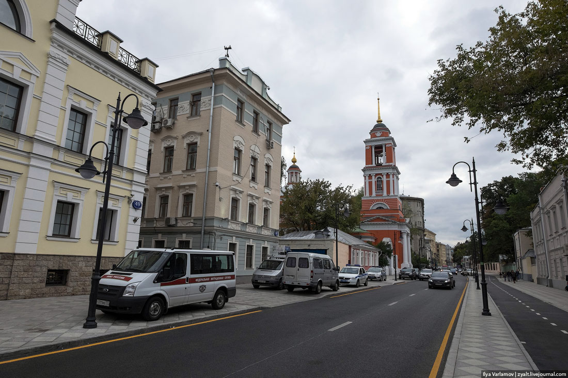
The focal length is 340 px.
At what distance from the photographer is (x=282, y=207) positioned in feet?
160

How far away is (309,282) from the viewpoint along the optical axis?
62.7 feet

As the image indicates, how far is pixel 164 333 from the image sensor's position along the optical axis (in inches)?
324

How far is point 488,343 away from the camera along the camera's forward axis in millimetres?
7742

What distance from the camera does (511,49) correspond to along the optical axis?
409 inches

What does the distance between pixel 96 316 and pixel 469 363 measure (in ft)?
30.9

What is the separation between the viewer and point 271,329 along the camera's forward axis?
9.10 m

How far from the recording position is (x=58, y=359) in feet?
19.6

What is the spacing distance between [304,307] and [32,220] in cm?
1101

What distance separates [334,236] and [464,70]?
29.6m

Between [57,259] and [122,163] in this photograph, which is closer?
[57,259]

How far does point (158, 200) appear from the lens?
83.6 feet

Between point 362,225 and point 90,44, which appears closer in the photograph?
point 90,44

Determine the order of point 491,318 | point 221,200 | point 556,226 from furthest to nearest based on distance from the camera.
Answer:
point 556,226
point 221,200
point 491,318

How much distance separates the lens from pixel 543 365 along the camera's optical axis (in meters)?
6.23

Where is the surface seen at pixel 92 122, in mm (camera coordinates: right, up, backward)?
(-8576, 2963, -15305)

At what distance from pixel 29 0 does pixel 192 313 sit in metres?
13.3

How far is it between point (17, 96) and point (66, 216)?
498 centimetres

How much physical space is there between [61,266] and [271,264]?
1160cm

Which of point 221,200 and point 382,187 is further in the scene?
point 382,187

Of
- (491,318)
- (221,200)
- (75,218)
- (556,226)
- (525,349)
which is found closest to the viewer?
(525,349)

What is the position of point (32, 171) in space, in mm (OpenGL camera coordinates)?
(-9441, 658, -12805)

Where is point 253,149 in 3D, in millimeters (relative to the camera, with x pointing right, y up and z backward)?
(-2442, 3161, -27141)
